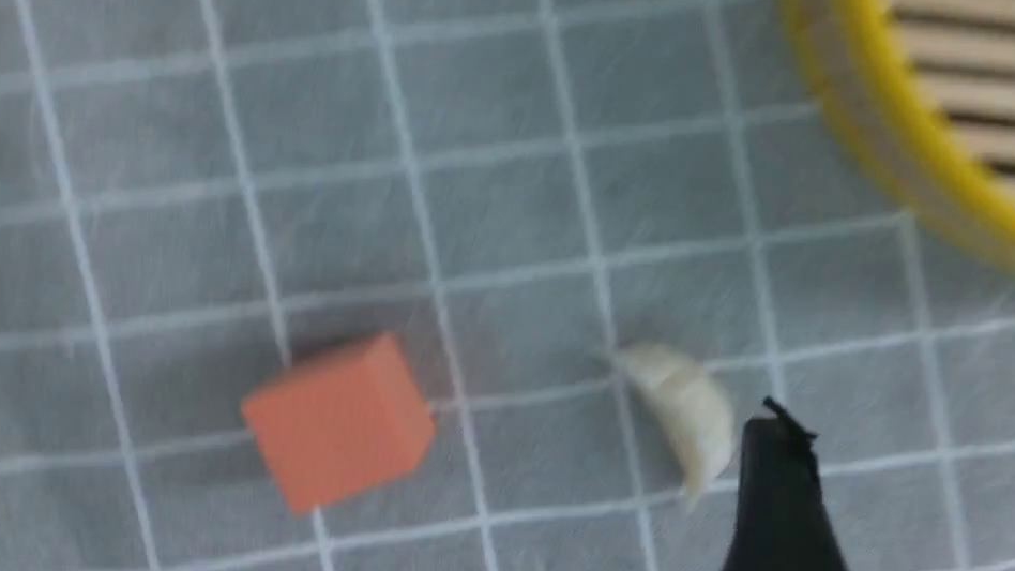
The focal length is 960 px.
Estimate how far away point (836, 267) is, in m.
0.295
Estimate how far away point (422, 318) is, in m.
0.286
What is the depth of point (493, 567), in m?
0.294
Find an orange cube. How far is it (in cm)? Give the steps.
Location: (339, 416)
Endpoints: (264, 459), (417, 388)
Size in pixels = sqrt((417 - 264)**2 + (459 - 388)**2) = 169 px
Physical size ~ 4.3 cm
Depth = focal length * physical size / size in pixels = 960 * 4.3 / 169 = 24.4 cm
